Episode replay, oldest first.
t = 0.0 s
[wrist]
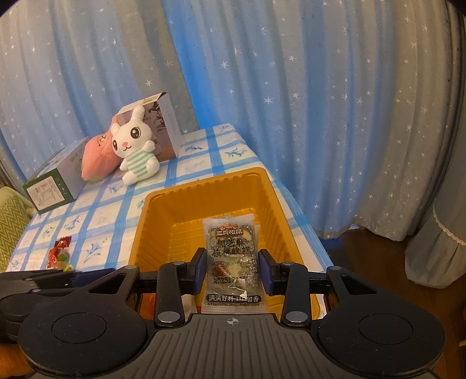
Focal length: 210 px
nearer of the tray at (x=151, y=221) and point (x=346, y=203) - The tray at (x=151, y=221).
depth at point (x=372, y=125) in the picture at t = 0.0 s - 72.0 centimeters.
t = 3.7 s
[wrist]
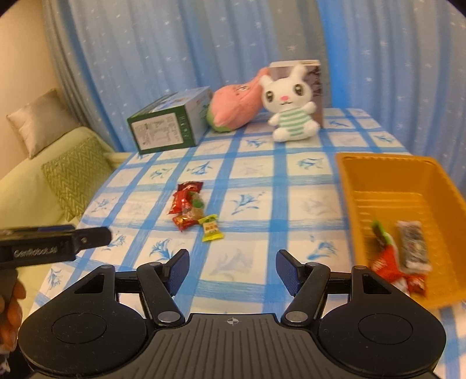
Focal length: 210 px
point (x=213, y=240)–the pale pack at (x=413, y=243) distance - 30.3 centimeters.
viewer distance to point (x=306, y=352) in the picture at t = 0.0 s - 4.2 centimeters.
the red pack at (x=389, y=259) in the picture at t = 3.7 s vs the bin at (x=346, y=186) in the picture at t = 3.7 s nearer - The red pack.
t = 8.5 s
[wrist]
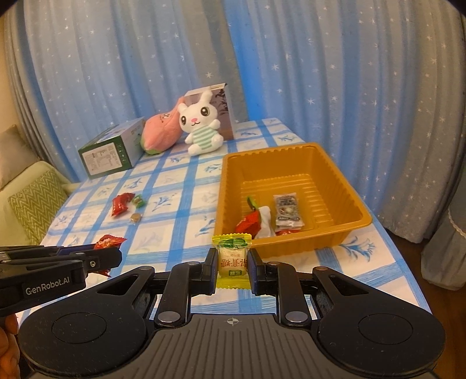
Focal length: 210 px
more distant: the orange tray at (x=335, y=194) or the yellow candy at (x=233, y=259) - The orange tray.
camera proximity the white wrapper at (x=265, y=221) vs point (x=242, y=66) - The white wrapper at (x=265, y=221).
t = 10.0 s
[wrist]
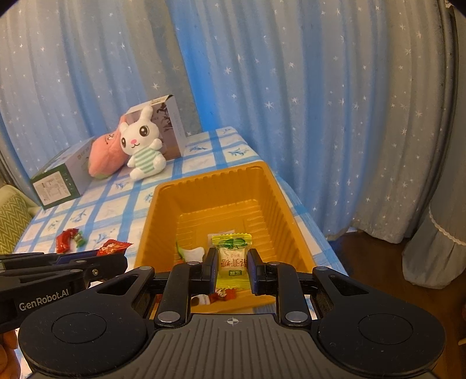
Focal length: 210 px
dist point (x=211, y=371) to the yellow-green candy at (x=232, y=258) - 10.2 centimeters.
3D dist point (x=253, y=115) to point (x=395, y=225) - 100.1 centimeters.
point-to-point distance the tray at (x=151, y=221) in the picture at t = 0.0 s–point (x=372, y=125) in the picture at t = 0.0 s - 87.3 centimeters.
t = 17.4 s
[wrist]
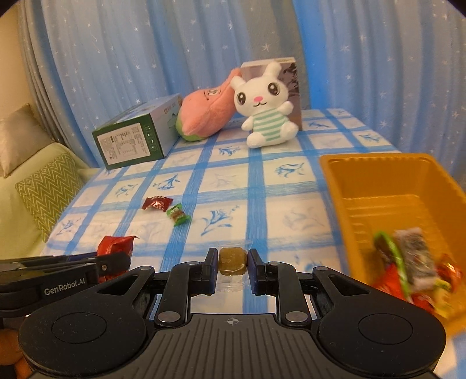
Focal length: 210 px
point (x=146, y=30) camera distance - 62.1 centimeters.
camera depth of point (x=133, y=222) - 36.8 centimeters.
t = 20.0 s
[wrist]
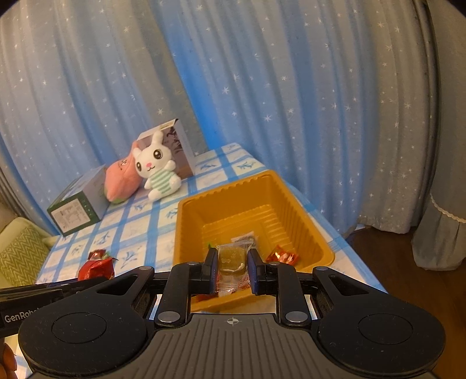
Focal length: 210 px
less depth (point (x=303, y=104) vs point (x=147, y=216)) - Point (x=147, y=216).
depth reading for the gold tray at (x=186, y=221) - 42.8 centimeters.
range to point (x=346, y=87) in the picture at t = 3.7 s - 64.0 centimeters.
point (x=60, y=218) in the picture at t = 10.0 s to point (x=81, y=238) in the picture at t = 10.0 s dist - 20.9 centimeters.
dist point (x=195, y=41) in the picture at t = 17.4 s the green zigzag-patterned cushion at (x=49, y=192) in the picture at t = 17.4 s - 103.9 centimeters.
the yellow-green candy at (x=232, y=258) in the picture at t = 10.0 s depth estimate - 13.9 centimeters.
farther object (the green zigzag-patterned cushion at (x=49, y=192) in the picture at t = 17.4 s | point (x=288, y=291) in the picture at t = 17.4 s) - The green zigzag-patterned cushion at (x=49, y=192) in the picture at t = 17.4 s.
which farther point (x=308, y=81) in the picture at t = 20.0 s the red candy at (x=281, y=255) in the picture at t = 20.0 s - Point (x=308, y=81) in the picture at t = 20.0 s.
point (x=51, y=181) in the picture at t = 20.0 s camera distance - 102.1 centimeters.
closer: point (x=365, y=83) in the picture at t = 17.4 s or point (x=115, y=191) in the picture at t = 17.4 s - Point (x=115, y=191) in the picture at t = 17.4 s.
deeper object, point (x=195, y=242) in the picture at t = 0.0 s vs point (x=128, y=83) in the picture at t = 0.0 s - Point (x=128, y=83) in the picture at t = 0.0 s.
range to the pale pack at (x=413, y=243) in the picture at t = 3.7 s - 21.9 centimeters.
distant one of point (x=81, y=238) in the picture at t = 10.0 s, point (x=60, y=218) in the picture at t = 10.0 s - Point (x=60, y=218) in the picture at t = 10.0 s.
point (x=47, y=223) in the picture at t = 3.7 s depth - 94.5 centimeters.
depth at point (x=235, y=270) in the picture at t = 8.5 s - 13.4 centimeters.
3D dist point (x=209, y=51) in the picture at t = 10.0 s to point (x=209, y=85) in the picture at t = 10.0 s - 13.8 centimeters.
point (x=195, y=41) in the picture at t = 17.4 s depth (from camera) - 63.4 centimeters.
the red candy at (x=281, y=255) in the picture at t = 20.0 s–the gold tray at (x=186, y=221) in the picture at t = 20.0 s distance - 20.0 centimeters.
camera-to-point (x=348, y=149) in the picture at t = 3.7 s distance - 45.0 centimeters.
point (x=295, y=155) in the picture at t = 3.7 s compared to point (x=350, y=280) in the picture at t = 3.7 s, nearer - Point (x=350, y=280) in the picture at t = 3.7 s.
